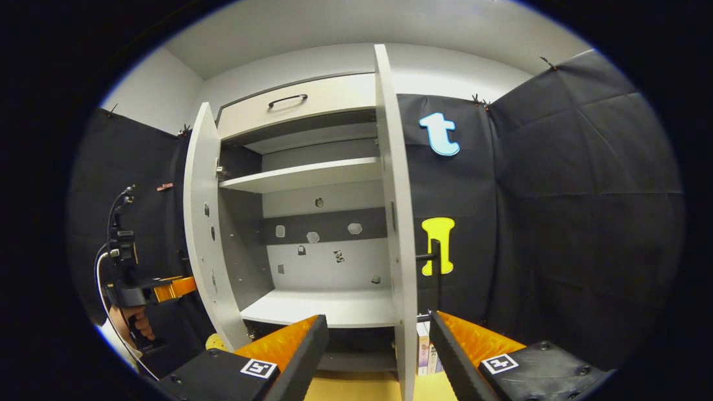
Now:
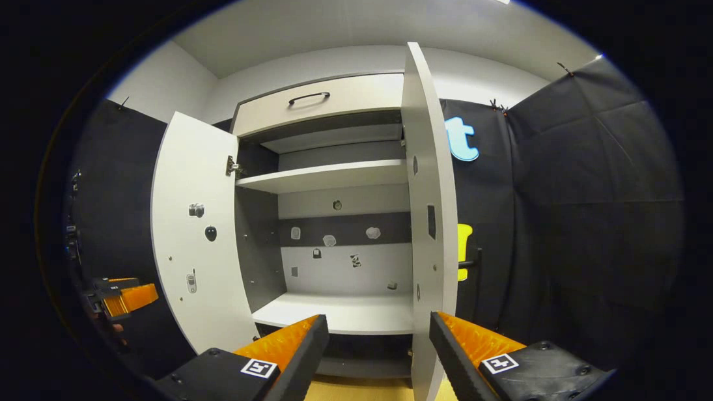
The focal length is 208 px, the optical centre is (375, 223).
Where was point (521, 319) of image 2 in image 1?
[508, 311]
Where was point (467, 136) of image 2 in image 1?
[448, 131]
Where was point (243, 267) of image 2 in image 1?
[230, 266]
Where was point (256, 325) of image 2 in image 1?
[245, 322]
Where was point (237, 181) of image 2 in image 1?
[220, 183]
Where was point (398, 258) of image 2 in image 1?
[379, 253]
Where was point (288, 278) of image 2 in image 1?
[275, 276]
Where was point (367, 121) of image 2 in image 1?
[344, 121]
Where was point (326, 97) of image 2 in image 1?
[304, 99]
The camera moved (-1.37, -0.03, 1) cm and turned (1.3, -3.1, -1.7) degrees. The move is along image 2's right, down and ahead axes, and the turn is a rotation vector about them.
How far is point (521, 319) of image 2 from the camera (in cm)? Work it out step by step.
In image 1: (508, 311)
Lens distortion: too large to triangulate
Depth ≈ 38.0 cm
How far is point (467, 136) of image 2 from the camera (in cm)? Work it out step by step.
In image 1: (448, 131)
Lens distortion: too large to triangulate
Depth ≈ 46.1 cm
